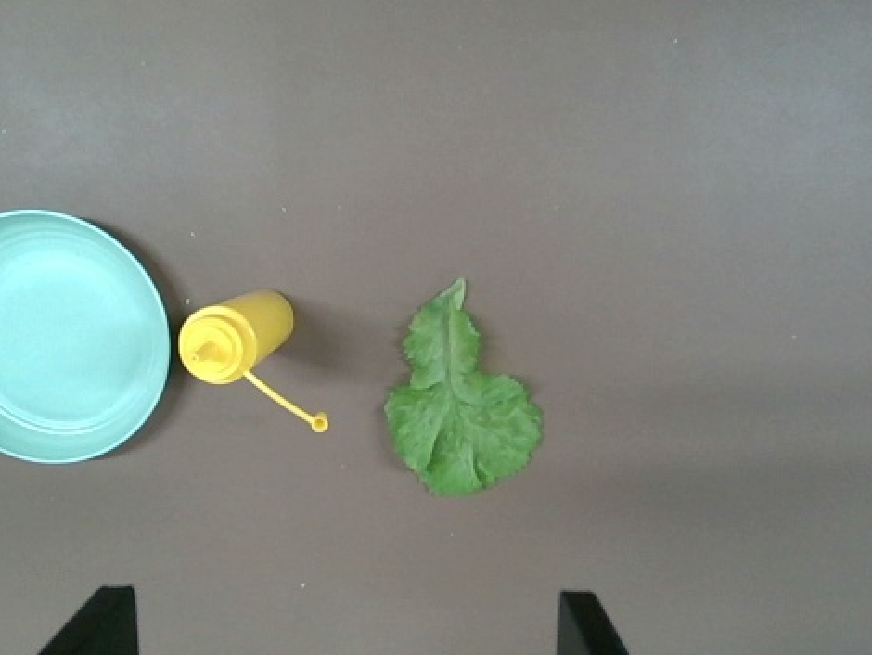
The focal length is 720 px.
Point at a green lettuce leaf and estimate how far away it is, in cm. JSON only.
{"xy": [464, 425], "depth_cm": 56.5}
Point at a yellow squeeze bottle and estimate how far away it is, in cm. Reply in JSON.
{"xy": [230, 334], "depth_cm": 41.8}
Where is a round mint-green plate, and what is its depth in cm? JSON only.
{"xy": [39, 316], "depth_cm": 56.4}
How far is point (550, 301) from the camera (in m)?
0.557
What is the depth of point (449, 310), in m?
0.551
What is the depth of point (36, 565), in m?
0.608
